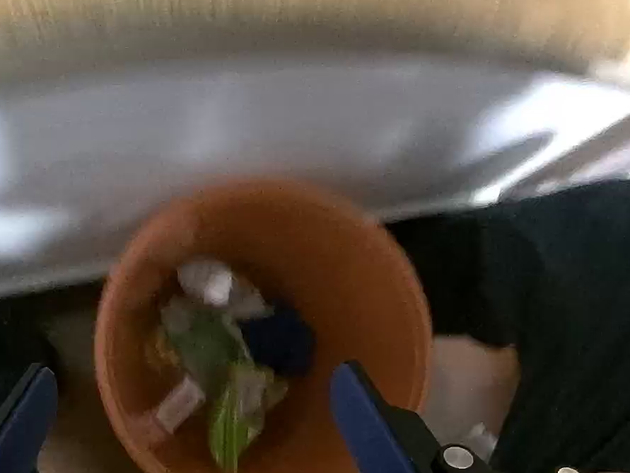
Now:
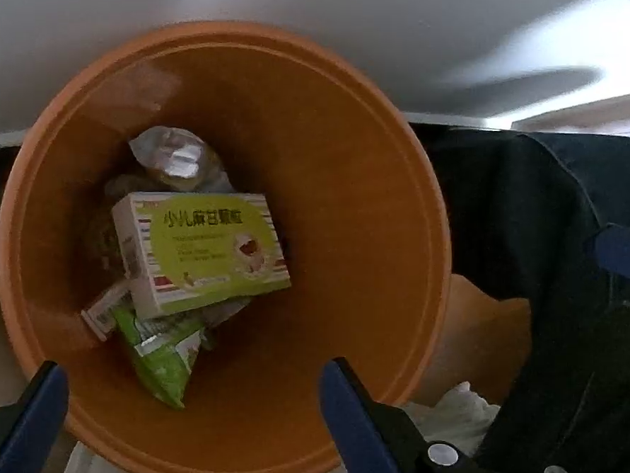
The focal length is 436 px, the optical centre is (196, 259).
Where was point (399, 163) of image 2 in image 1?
[383, 261]
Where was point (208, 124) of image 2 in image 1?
[237, 251]
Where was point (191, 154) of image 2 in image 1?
[224, 277]
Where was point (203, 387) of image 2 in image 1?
[260, 456]
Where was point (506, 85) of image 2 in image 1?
[482, 164]
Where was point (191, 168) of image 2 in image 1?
[228, 287]
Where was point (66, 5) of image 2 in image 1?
[129, 183]
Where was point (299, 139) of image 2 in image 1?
[308, 253]
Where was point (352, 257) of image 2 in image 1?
[362, 339]
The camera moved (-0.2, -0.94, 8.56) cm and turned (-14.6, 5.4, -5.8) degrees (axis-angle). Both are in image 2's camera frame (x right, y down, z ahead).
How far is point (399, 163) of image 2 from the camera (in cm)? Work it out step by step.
In image 1: (383, 261)
Lens distortion: too large to triangulate
Depth by eye ~ 23.0 cm
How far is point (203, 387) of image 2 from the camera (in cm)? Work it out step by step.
In image 1: (260, 456)
Lens distortion: too large to triangulate
Depth by eye ~ 31.2 cm
